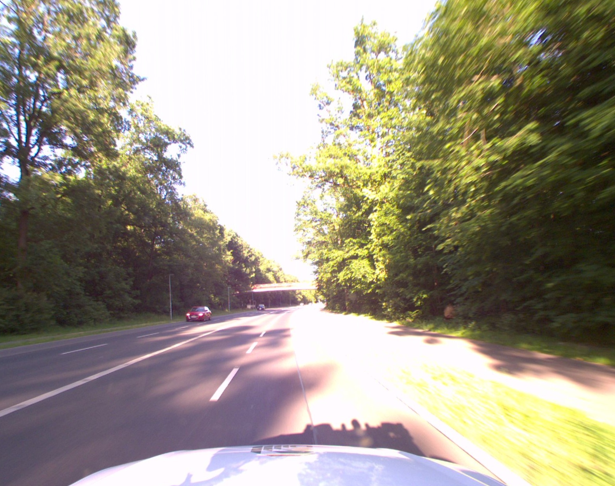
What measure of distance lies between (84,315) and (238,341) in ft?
65.9

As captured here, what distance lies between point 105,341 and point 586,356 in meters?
16.5

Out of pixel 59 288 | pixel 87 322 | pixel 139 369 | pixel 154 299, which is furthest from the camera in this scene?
pixel 154 299

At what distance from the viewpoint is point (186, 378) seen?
7393 millimetres

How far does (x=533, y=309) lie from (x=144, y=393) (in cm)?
1369

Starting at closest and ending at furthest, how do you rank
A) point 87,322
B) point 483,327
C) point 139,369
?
point 139,369
point 483,327
point 87,322

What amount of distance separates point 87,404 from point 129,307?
3632cm

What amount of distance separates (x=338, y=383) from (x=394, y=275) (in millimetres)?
19915

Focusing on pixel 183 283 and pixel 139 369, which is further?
pixel 183 283

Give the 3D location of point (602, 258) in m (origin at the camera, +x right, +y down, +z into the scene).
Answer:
(7.13, 0.45, 9.88)

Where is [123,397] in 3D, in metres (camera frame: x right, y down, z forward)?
(-3.05, 2.50, 5.70)

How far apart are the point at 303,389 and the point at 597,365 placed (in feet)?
21.5

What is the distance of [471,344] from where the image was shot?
41.7 ft

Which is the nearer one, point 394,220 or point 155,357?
point 155,357

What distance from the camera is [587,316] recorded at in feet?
34.6

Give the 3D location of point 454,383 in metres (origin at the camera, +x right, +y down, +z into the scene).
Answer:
(2.64, 2.53, 6.80)

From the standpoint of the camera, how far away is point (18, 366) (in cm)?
867

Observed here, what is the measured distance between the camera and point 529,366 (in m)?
8.47

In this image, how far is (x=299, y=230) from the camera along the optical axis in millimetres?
49540

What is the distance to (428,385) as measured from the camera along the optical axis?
6486 mm

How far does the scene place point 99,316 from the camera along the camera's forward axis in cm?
2924

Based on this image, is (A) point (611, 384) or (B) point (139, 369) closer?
(A) point (611, 384)

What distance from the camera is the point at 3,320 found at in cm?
1849
